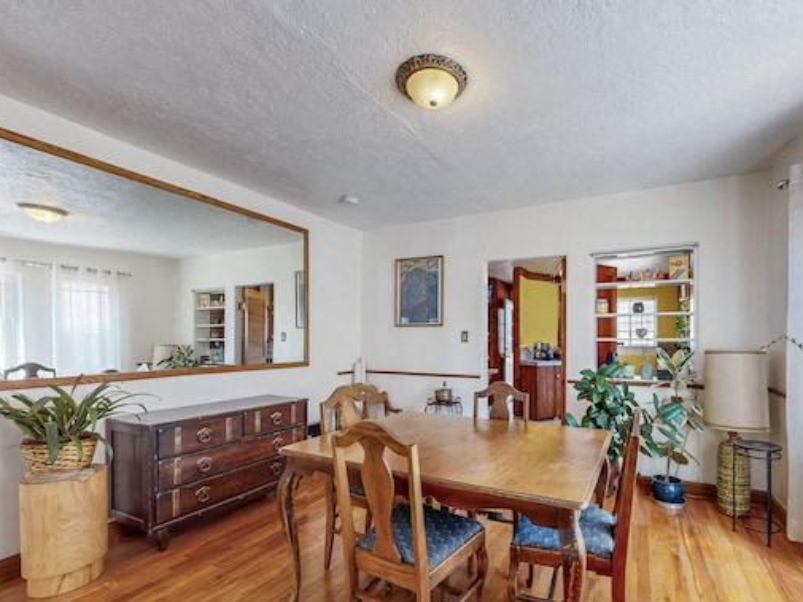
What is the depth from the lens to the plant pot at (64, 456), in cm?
200.2
